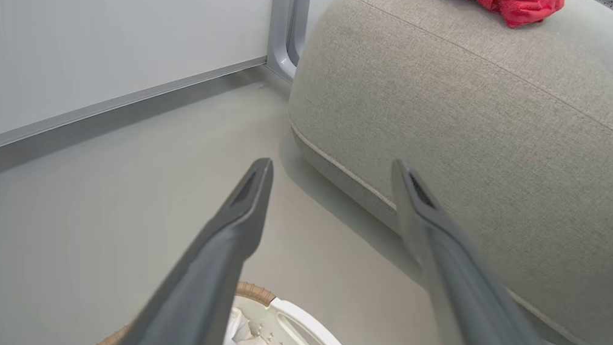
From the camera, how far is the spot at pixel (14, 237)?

38.7 centimetres or so.

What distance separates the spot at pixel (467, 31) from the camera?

Its depth is about 29.2 centimetres.

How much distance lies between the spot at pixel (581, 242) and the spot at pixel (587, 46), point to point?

Looks like 21.6 centimetres.

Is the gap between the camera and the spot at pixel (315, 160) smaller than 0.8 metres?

yes

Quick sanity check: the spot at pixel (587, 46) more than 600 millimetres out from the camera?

no

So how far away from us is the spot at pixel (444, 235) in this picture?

The spot at pixel (444, 235) sits about 7.5 centimetres away.

